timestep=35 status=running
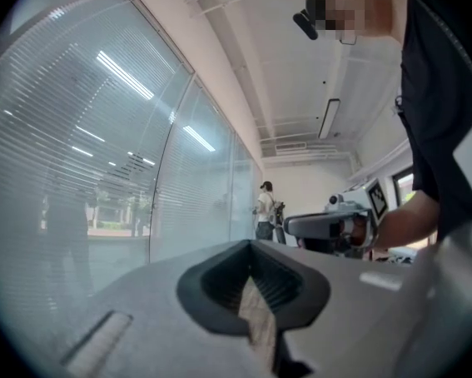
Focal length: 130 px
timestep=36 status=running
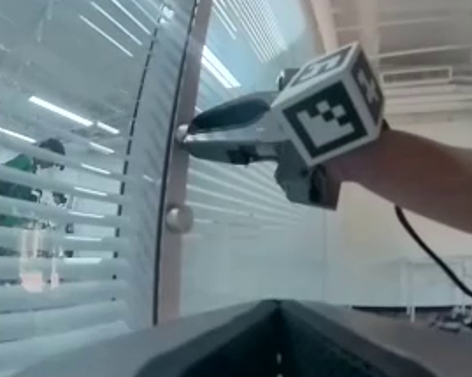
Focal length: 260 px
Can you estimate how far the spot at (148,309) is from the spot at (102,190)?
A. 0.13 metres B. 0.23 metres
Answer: A
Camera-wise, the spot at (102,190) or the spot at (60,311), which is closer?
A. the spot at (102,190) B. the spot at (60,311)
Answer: B
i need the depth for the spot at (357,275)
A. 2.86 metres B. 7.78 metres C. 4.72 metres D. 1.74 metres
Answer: A
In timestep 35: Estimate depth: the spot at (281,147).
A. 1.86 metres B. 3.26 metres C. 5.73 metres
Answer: B
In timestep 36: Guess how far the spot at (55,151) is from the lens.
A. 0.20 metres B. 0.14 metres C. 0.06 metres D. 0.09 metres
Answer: A
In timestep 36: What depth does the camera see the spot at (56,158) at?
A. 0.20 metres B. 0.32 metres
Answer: A
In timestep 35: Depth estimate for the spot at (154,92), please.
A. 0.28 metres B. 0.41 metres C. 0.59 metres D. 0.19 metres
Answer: C
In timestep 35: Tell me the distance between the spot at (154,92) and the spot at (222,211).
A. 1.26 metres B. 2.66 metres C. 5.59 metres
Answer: A
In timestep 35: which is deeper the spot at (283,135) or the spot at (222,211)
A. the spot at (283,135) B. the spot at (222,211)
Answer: A
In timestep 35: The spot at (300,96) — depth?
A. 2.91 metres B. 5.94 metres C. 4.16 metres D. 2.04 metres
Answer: D
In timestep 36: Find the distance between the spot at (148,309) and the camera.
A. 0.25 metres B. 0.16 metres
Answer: A
